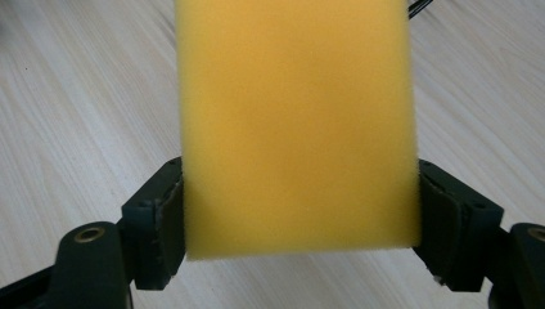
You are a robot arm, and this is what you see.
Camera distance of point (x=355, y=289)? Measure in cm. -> 19.3 centimetres
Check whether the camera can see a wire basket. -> No
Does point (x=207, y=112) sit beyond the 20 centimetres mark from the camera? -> No
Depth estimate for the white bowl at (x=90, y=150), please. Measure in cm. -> There isn't a white bowl in this view.
